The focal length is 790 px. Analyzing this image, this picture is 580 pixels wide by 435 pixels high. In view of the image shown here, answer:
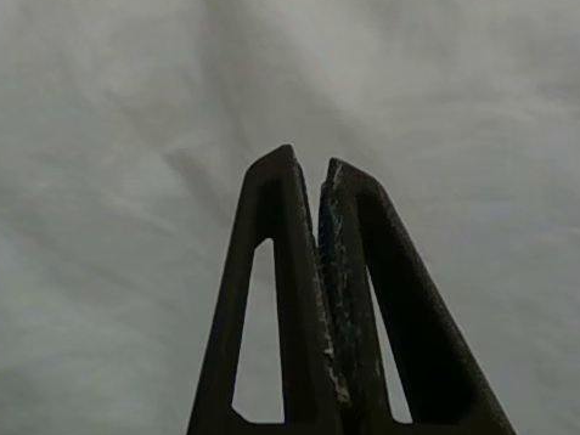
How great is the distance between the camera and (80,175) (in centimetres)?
30.2

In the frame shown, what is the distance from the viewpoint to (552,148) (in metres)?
0.295

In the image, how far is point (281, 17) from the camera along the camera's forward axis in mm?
299

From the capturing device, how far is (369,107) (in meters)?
0.291

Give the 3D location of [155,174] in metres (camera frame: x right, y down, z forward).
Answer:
(-0.052, -0.017, 0.305)

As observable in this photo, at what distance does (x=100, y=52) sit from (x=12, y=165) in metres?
0.055

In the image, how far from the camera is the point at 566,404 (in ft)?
0.998

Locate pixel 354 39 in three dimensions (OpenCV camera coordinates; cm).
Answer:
(2.4, -6.7, 29.6)

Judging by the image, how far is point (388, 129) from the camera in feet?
0.952

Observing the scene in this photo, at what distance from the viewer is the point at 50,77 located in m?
0.297

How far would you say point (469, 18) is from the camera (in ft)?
0.983

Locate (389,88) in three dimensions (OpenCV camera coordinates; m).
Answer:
(0.037, -0.048, 0.292)

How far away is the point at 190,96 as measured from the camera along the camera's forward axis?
301mm
